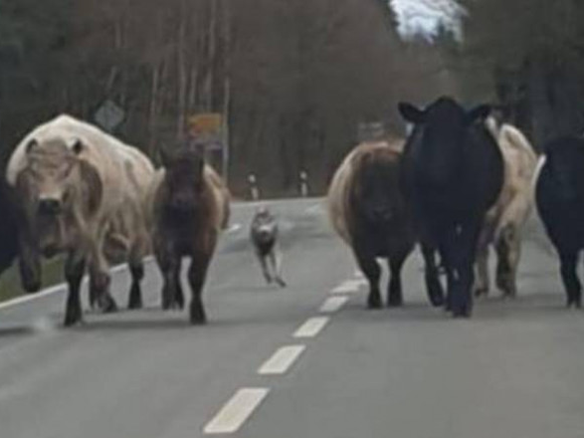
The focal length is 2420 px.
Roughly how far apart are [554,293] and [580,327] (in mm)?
5278

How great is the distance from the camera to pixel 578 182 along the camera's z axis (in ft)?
77.6

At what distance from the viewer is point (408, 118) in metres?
22.4

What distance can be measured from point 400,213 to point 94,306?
3333 millimetres

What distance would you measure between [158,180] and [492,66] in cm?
3511

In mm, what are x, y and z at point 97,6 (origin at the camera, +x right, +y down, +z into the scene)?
(-6410, -6982, 79705)

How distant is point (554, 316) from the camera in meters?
21.7

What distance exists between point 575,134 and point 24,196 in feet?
21.6

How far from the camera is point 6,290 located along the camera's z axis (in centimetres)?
3046

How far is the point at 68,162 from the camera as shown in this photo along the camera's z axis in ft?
70.5

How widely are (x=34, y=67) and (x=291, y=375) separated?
203 ft

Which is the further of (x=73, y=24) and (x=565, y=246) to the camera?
(x=73, y=24)

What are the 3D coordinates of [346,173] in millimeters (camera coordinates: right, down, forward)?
(542, -449, 24030)

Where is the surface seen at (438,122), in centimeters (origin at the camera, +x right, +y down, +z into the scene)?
(134, -88, 2222)

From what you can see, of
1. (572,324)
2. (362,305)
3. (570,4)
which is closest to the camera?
(572,324)

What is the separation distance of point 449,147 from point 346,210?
2.03 meters

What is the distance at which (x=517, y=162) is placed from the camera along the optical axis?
24.9 metres

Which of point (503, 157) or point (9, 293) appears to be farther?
point (9, 293)

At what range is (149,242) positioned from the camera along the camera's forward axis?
2450 centimetres

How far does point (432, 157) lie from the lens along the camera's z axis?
72.6 ft

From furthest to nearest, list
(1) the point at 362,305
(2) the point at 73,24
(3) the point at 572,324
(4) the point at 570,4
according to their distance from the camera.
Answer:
(2) the point at 73,24 > (4) the point at 570,4 > (1) the point at 362,305 > (3) the point at 572,324

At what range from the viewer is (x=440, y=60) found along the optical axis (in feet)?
228
